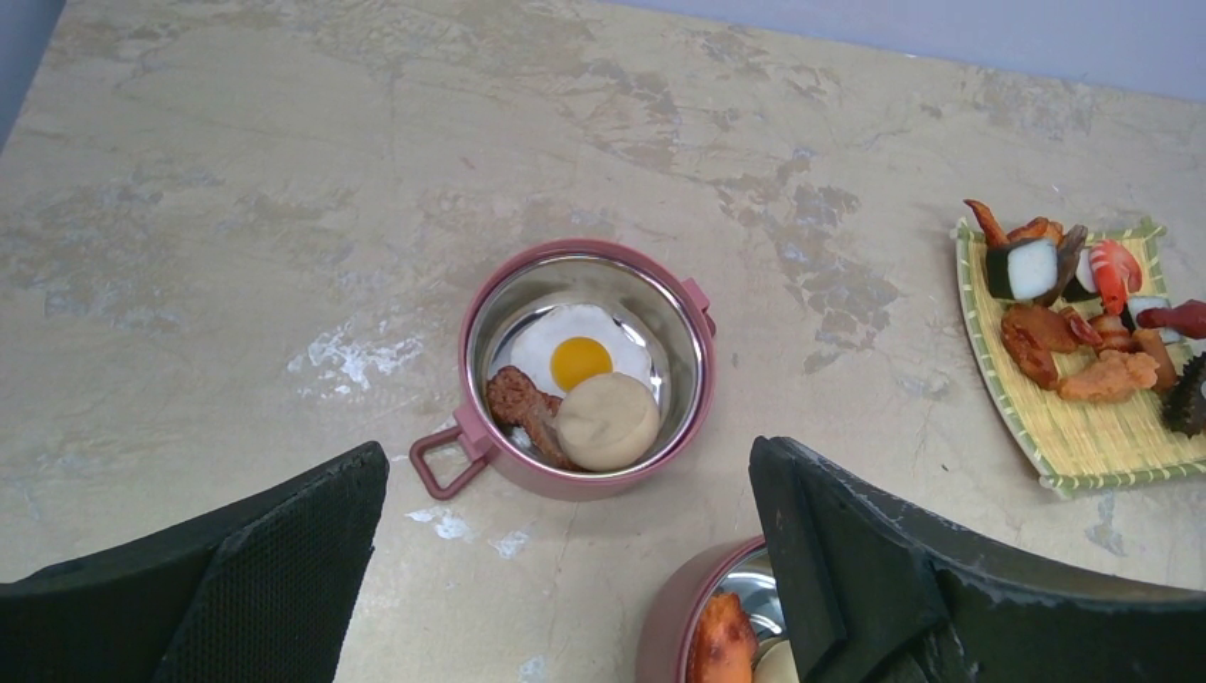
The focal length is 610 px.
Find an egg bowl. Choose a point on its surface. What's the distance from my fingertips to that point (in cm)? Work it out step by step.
Where the fingertips would meet: pixel (579, 447), depth ≈ 14.8 cm
Egg bowl: pixel (571, 271), depth ≈ 37.7 cm
Forward = object depth − fingertip depth = 37.7 − 14.8 = 22.9 cm
Right of the fingertips ≈ -1.8 cm
Down from the fingertips ≈ -7.1 cm
Straight-line distance = √(forward² + right² + down²) = √(22.9² + (-1.8)² + (-7.1)²) = 24.0 cm
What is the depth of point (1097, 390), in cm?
45.4
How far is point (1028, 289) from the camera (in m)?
0.460
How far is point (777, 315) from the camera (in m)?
0.451
